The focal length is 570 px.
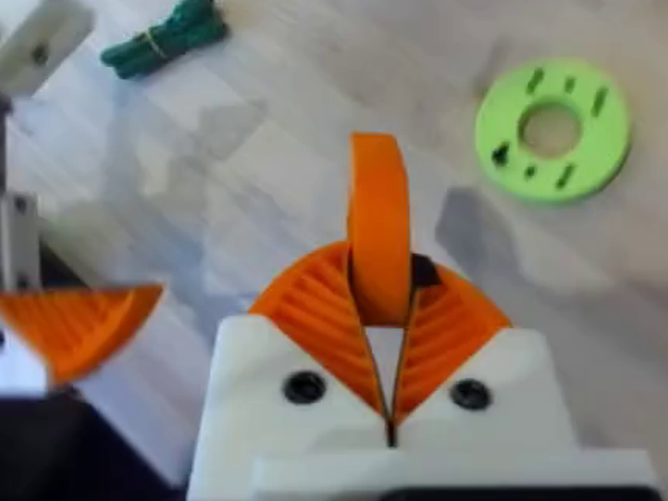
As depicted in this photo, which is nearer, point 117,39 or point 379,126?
point 379,126

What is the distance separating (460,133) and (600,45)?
10.0 centimetres

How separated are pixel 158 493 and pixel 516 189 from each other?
34.4 centimetres

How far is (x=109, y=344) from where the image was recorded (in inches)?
9.84

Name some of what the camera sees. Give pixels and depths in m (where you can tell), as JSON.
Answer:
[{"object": "bare white holder", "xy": [14, 38], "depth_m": 0.269}, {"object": "dark-green vegetable", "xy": [162, 38], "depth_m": 0.430}, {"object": "flat green ring-shaped disc", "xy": [553, 131]}]

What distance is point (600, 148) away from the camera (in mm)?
314

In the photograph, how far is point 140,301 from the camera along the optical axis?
255 millimetres

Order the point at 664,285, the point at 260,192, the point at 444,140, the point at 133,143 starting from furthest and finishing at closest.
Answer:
1. the point at 133,143
2. the point at 260,192
3. the point at 444,140
4. the point at 664,285

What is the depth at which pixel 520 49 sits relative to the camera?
1.162 ft

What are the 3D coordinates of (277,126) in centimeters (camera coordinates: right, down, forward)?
(-4.0, -8.9, 41.3)

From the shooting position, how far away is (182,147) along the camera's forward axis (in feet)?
1.450

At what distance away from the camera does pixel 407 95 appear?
37.9 cm

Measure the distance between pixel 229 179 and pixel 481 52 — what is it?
0.654ft

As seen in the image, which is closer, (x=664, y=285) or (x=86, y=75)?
(x=664, y=285)

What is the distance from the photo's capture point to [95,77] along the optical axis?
1.564ft

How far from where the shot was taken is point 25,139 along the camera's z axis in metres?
0.501

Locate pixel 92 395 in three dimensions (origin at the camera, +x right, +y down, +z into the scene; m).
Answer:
(-0.189, 0.115, 0.467)

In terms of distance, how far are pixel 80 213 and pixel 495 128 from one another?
1.100 feet
